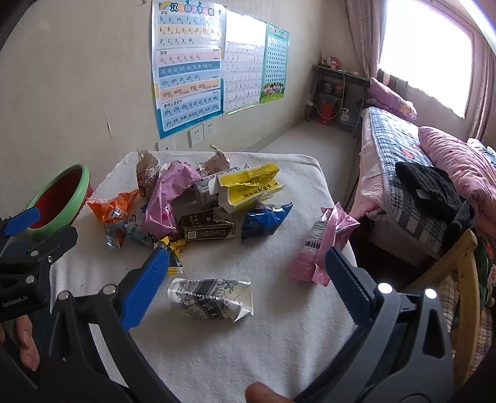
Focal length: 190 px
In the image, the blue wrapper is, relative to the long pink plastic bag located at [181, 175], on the right.
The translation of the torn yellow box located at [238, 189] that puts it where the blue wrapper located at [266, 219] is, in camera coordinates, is 4.0 cm right, 4.2 cm down and 2.0 cm back.
